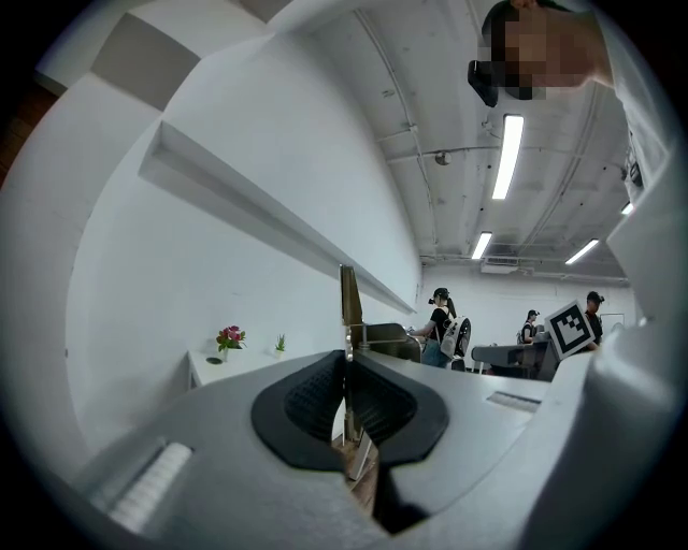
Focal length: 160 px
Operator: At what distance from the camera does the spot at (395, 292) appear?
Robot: It's roughly 2.27 meters from the lens.
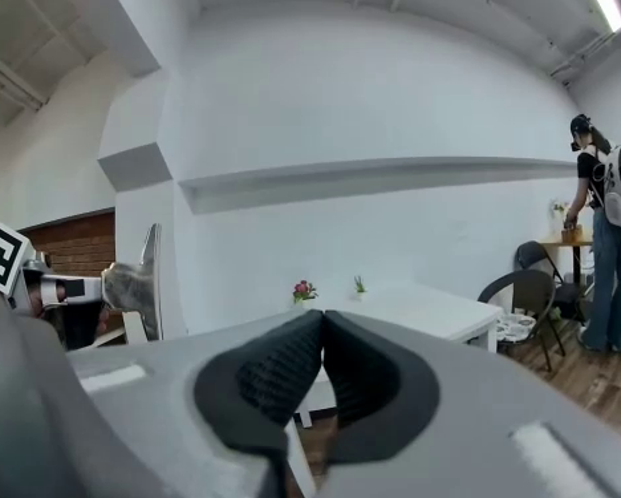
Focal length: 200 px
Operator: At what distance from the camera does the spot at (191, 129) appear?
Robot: It's roughly 0.89 meters from the lens.
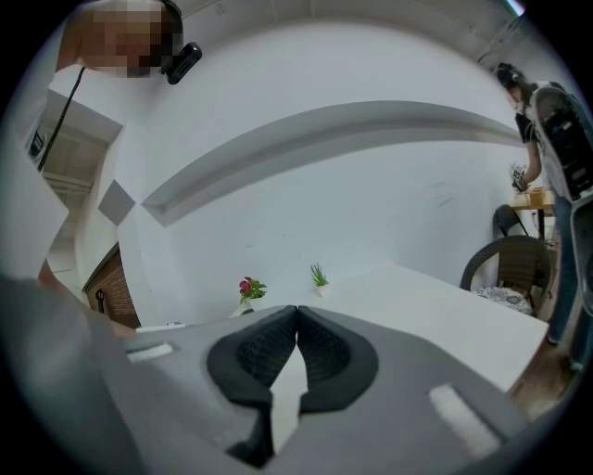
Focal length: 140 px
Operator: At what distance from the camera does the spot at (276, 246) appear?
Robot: It's roughly 0.64 meters from the lens.
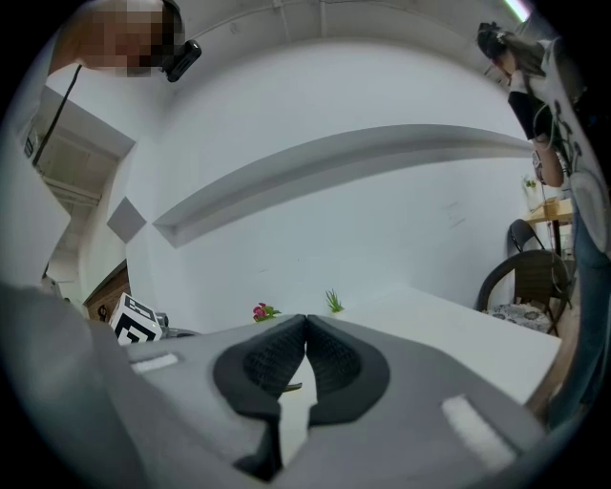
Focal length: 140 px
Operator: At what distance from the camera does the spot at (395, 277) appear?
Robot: It's roughly 0.60 meters from the lens.
